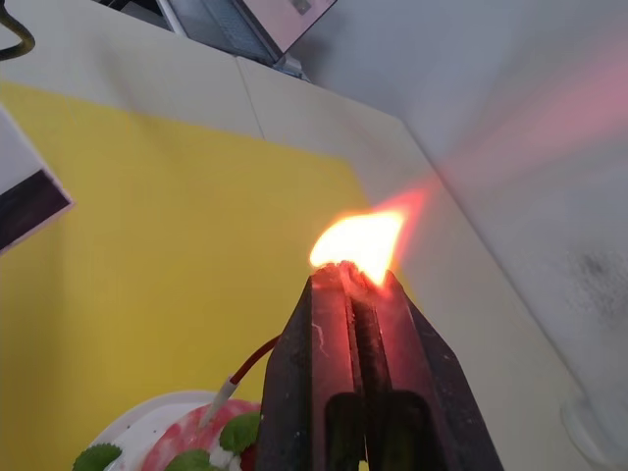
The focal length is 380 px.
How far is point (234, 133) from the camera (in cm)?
42.4
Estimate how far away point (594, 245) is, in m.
0.527
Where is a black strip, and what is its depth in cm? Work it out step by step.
Pixel: (35, 198)
Edge pixels: (10, 189), (35, 226)
Span in the image = √((35 - 10)² + (226 - 189)²) = 45 px
Actual span ≈ 1.1 cm
Distance from the camera = focal length · actual span / span in the image = 380 · 1.1 / 45 = 9.3 cm
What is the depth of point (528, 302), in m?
0.585
